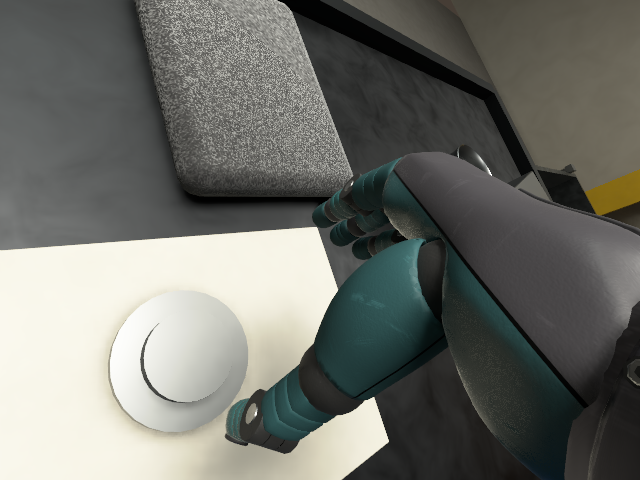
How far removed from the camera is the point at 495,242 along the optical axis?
0.221 ft

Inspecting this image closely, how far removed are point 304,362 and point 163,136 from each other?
0.30 metres

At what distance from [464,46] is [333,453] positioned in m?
5.65

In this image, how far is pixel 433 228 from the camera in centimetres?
8.8

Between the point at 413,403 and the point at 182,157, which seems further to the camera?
the point at 413,403

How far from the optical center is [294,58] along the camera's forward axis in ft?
1.46

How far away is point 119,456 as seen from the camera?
0.716ft

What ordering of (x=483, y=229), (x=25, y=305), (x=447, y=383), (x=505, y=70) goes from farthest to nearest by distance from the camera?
(x=505, y=70) > (x=447, y=383) > (x=25, y=305) > (x=483, y=229)

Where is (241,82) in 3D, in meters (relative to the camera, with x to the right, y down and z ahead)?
(-0.083, -0.166, 0.365)

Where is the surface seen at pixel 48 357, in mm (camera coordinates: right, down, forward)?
(-169, 73, 215)

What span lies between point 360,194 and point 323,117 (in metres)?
0.31

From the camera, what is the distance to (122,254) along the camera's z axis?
0.866 ft

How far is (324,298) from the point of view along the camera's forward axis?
0.37m

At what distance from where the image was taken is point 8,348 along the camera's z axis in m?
0.21

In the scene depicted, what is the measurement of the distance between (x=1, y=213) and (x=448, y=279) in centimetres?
28.7

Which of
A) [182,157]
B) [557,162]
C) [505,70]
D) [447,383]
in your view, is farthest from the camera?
[505,70]

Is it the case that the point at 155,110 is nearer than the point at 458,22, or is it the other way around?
the point at 155,110

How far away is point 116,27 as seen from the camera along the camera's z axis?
34.2cm

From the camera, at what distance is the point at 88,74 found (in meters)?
0.31

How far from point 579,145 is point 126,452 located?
548.1cm

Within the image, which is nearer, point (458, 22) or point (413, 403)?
point (413, 403)

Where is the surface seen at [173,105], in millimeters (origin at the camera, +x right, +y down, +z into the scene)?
(-131, -120, 309)

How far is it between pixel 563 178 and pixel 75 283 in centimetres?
363.7
